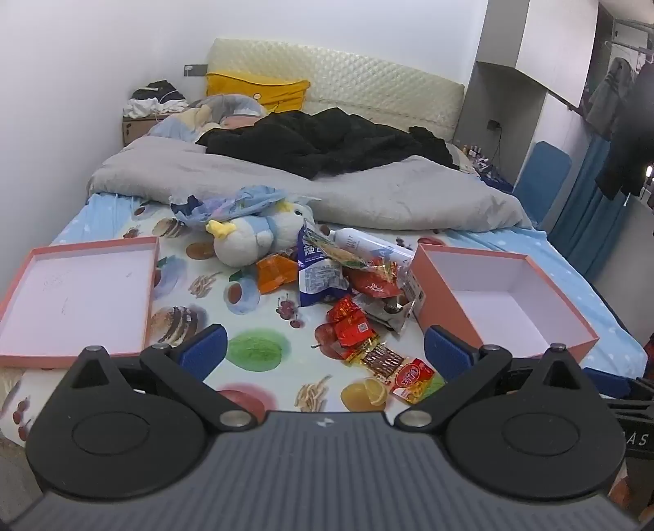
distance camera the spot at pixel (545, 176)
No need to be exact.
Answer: 164 cm
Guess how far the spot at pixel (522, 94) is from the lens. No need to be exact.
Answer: 171 cm
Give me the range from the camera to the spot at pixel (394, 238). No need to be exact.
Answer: 83 cm
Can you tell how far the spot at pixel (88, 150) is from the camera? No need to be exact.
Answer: 117 cm
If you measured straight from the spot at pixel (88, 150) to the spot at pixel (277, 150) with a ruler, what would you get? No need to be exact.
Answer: 115 cm
